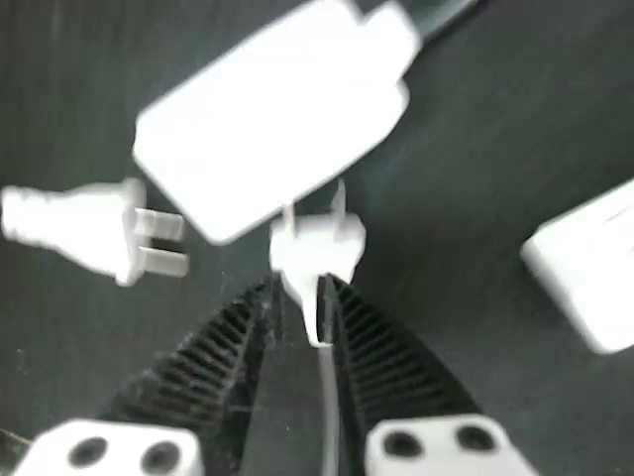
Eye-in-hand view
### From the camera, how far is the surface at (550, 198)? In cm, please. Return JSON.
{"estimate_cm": 12}

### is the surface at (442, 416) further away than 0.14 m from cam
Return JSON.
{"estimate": false}

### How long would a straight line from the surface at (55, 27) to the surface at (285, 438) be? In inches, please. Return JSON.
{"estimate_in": 6}

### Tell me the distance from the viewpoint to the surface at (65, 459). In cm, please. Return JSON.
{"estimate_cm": 7}

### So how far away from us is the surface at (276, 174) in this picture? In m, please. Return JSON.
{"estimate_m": 0.10}

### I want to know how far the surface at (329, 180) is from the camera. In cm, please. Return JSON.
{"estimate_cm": 12}

